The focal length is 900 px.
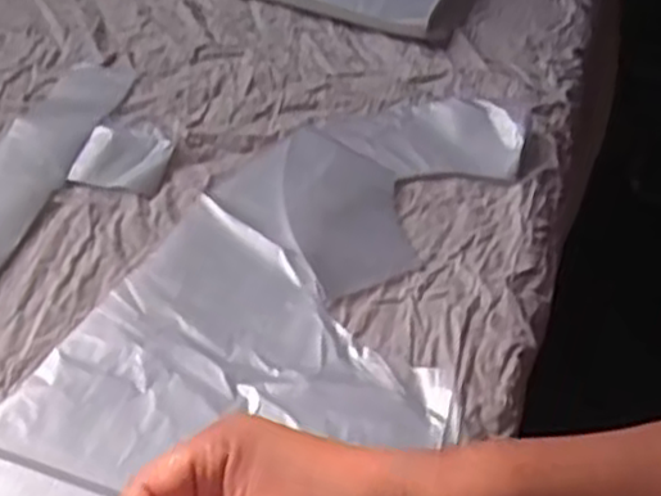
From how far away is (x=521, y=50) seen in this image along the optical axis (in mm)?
737

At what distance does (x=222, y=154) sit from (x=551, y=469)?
1.124ft

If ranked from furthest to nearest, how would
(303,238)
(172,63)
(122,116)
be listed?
(172,63) → (122,116) → (303,238)

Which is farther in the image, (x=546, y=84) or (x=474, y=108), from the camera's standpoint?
(x=546, y=84)

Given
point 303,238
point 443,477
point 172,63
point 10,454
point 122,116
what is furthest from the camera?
point 172,63

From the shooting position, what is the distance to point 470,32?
2.427ft

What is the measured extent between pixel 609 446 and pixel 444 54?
43.1 cm

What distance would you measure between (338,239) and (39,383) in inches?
7.48

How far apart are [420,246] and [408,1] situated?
0.871 ft

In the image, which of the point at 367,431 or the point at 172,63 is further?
the point at 172,63

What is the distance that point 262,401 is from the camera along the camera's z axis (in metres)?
0.444

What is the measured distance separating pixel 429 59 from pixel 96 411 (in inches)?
15.43

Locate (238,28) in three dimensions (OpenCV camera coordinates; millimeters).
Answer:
(-72, -171, 702)

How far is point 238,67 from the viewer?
2.173 feet

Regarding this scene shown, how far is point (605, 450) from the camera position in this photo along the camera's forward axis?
329 mm

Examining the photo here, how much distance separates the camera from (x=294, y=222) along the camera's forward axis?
53.4 centimetres

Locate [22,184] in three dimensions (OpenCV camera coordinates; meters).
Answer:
(-0.187, -0.038, 0.542)

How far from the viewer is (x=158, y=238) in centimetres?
52.9

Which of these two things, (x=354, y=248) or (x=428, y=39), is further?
(x=428, y=39)

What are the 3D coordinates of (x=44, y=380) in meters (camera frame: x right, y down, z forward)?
(-0.142, 0.066, 0.440)

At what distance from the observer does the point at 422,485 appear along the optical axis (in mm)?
303

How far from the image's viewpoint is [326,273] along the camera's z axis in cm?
51.5

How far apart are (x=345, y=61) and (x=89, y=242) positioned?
0.266 metres
